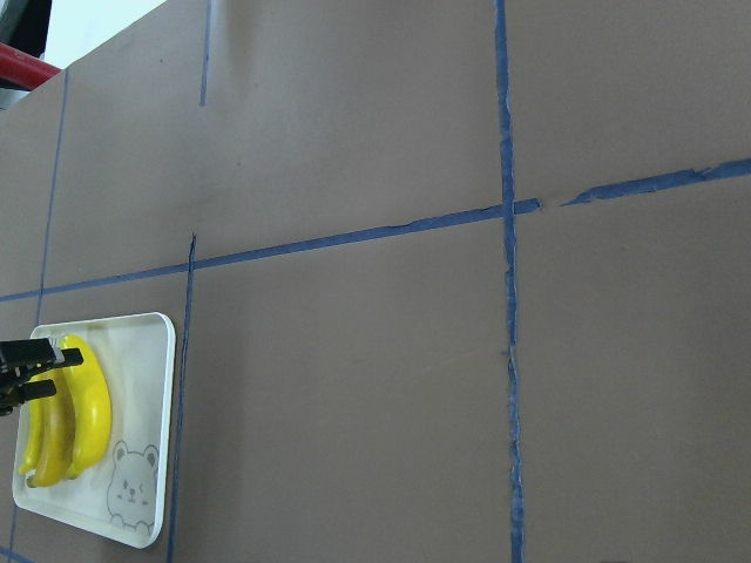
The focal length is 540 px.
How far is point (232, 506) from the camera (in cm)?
54.6
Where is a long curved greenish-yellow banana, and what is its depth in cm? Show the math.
Pixel: (87, 384)
Opposite edges: (84, 341), (89, 466)
Span in pixels = √((89 - 84)² + (466 - 341)²) = 125 px
True span ≈ 16.9 cm
Depth = focal length × true span / span in pixels = 540 × 16.9 / 125 = 73.0 cm
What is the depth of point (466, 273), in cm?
43.0
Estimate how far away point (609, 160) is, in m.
0.377
